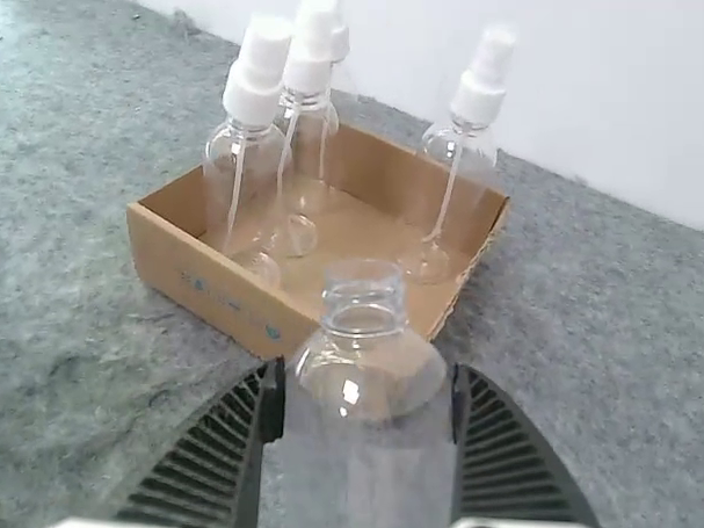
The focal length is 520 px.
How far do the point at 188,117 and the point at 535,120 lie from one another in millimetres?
284

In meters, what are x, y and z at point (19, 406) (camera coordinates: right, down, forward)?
(-0.145, 0.062, 0.229)

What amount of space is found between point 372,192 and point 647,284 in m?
0.192

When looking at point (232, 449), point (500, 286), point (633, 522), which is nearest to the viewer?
point (232, 449)

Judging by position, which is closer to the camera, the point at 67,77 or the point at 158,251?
the point at 158,251

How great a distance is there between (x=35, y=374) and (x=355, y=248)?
0.608 feet

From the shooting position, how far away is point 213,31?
1.734ft

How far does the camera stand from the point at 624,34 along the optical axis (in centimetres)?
37.9

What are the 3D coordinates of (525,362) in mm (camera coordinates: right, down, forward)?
(93, 53, 279)

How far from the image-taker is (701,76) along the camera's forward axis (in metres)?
0.368

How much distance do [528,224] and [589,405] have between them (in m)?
0.147

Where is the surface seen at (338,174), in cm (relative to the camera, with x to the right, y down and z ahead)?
(-1.0, -6.4, 37.3)

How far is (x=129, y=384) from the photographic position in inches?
9.51

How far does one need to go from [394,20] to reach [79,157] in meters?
0.278

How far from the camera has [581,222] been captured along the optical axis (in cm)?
38.7

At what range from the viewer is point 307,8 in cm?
24.5

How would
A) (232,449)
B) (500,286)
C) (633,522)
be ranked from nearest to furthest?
(232,449)
(633,522)
(500,286)

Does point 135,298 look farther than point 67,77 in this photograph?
No

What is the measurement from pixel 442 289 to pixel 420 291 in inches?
0.55

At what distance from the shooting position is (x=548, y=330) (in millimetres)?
298

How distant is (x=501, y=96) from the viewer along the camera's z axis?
263 mm

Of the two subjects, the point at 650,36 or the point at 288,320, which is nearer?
the point at 288,320

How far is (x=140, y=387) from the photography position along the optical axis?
0.241 meters
